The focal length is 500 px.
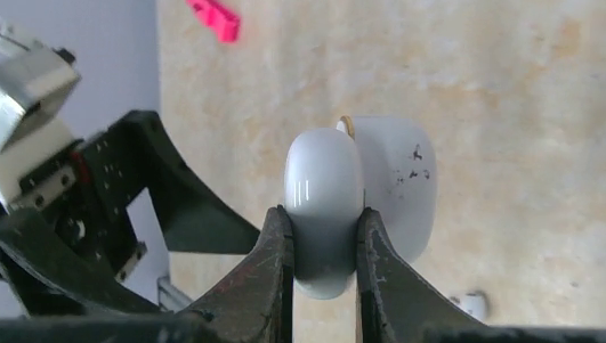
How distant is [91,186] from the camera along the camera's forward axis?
29.1 cm

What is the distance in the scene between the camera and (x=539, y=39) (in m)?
0.24

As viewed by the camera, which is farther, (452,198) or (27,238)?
(452,198)

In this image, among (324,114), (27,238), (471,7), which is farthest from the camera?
(324,114)

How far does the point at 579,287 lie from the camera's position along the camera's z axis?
230 millimetres

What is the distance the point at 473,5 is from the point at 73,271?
9.79 inches

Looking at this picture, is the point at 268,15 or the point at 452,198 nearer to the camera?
the point at 452,198

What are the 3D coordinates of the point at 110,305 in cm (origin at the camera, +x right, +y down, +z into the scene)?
(-9.0, 6.3, 24.3)

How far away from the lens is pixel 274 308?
0.08 metres

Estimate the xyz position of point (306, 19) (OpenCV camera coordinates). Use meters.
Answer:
(0.003, -0.130, 0.418)

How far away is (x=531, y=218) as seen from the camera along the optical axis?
0.25m

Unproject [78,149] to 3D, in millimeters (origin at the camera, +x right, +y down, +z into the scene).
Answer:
(-123, -12, 282)

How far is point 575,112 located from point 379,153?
0.13 m

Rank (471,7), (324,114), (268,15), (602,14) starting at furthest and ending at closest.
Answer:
(268,15)
(324,114)
(471,7)
(602,14)

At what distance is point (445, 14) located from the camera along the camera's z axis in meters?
0.29

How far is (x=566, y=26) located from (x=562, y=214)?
0.09m

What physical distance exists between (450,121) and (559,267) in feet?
0.34

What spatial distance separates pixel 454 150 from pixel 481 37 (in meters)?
0.07

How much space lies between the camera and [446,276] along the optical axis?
304mm

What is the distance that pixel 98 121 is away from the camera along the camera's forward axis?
31.82 inches

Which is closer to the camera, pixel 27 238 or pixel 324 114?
pixel 27 238

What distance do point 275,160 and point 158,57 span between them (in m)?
0.46

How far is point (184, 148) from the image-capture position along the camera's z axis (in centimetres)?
71.5
